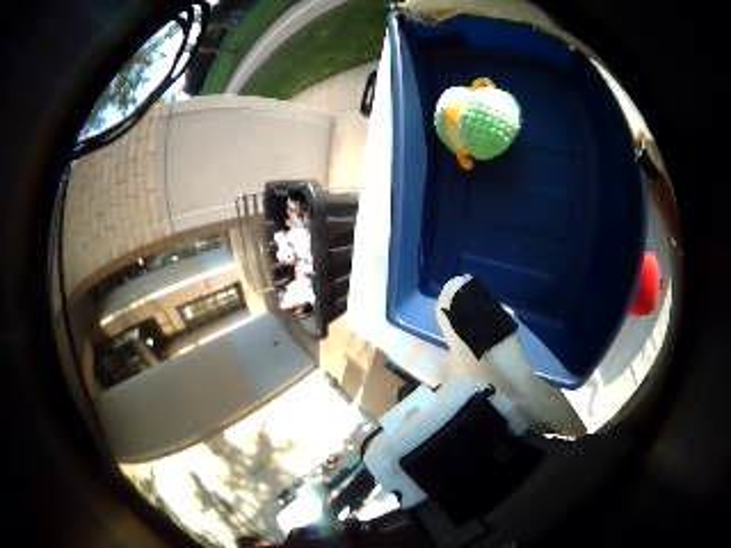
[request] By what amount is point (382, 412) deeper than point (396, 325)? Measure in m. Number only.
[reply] 1.9
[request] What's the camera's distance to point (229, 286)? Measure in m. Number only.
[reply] 3.9
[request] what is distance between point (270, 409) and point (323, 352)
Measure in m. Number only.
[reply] 1.4
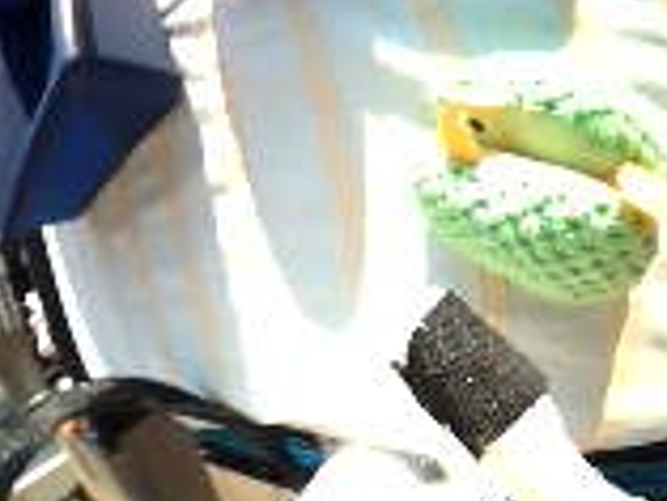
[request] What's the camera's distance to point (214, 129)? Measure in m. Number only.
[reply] 0.2
